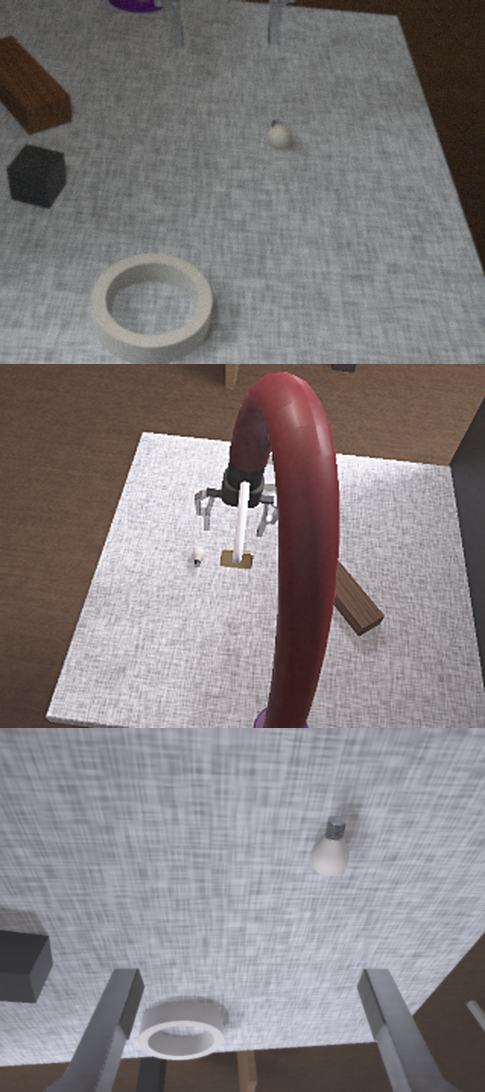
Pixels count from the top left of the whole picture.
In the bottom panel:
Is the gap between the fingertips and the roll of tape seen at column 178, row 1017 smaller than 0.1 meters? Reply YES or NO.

NO

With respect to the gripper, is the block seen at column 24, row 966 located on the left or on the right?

left

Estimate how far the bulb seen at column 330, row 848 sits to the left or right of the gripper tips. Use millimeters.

right 53 millimeters

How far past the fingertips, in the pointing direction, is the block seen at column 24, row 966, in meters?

approx. 0.072 meters

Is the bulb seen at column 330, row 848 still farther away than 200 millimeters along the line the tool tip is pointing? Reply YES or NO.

NO

